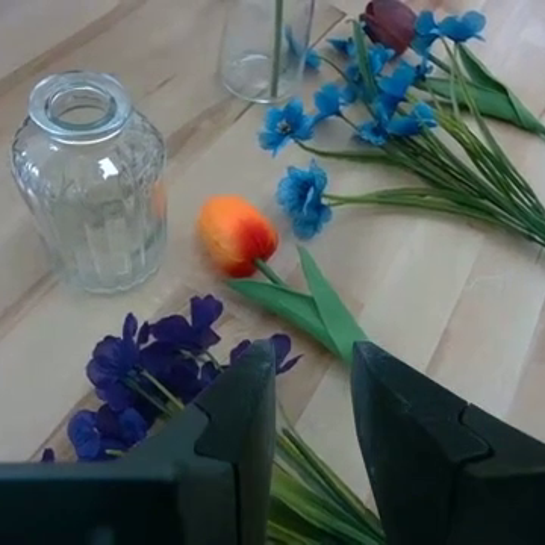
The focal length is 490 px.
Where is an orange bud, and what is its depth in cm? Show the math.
Location: (238, 233)
Edge pixels: (203, 204), (257, 258)
Size in pixels = √((257 − 203)² + (258 − 204)²) = 76 px
Physical size ≈ 3.9 cm
Depth = focal length × physical size / size in pixels = 490 × 3.9 / 76 = 25.1 cm
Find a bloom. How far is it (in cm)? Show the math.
Location: (302, 188)
Edge pixels: (299, 169), (308, 238)
Size in pixels = √((308 − 299)² + (238 − 169)²) = 70 px
Physical size ≈ 3.9 cm
Depth = focal length × physical size / size in pixels = 490 × 3.9 / 70 = 27.3 cm
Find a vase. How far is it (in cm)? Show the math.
Location: (264, 46)
Edge pixels: (221, 43), (307, 54)
Size in pixels = √((307 − 221)² + (54 − 43)²) = 87 px
Physical size ≈ 6.3 cm
Depth = focal length × physical size / size in pixels = 490 × 6.3 / 87 = 35.5 cm
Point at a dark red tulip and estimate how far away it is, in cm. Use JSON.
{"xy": [395, 35], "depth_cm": 35.7}
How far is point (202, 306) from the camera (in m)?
0.21
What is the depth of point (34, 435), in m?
0.21
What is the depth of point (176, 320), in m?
0.21
